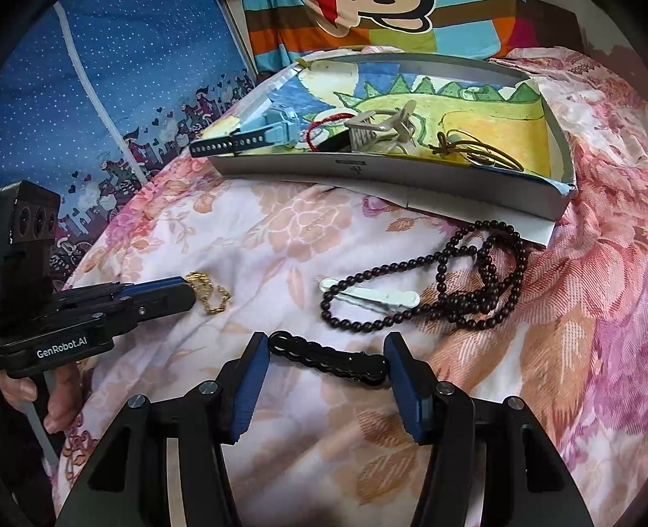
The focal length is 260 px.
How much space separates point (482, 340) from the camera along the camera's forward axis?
10.7 centimetres

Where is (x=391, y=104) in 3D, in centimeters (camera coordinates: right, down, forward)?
(7.6, -18.1, 24.4)

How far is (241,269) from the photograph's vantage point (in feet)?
0.54

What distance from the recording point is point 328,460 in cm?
7.3

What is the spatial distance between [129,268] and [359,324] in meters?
0.22

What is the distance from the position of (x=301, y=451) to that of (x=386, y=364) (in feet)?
0.18

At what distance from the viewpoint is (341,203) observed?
182 mm

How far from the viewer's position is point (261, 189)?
22.7 centimetres

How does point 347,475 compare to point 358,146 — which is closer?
point 347,475

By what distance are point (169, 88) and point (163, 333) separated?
39.12 inches

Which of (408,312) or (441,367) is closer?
(441,367)

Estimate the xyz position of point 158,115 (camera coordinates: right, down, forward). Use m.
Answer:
(-0.597, -0.543, 0.670)

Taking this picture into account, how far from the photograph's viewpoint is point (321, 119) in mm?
266

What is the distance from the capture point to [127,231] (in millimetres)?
288

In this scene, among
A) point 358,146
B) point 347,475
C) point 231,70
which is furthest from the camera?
point 231,70

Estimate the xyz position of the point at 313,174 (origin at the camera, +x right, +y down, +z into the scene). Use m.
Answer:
(-0.008, -0.075, 0.208)

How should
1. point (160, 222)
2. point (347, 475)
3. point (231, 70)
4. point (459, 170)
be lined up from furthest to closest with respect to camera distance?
1. point (231, 70)
2. point (160, 222)
3. point (459, 170)
4. point (347, 475)

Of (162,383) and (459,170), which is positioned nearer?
(162,383)

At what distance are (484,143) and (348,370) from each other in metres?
0.21

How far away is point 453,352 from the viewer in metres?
0.11

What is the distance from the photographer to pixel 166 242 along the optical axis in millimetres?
223

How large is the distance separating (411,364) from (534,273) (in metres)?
0.10

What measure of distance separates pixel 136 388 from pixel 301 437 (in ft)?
0.38
